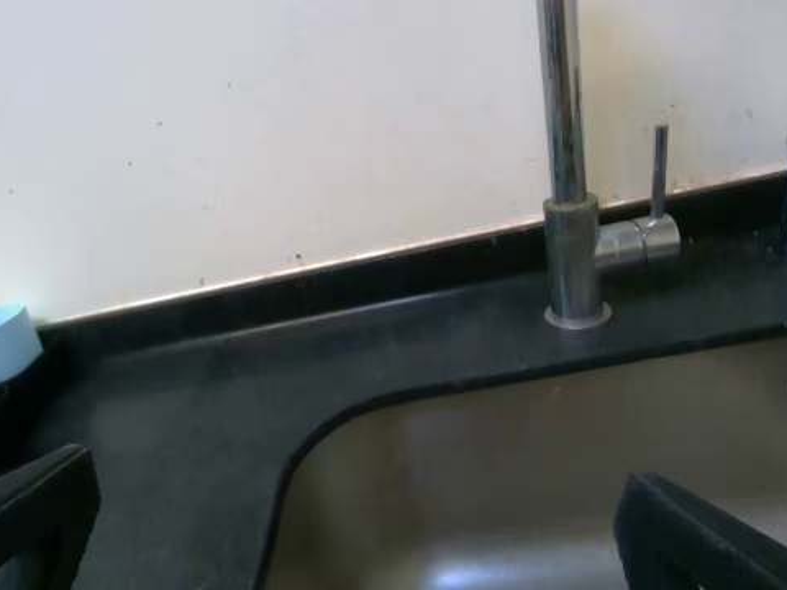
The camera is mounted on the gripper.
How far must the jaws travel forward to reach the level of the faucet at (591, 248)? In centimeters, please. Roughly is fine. 28 centimeters
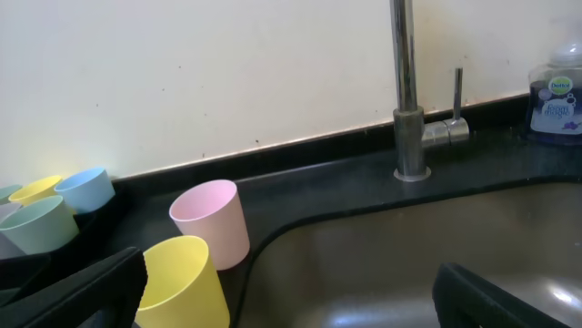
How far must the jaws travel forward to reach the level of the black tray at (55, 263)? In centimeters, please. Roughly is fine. 19 centimeters
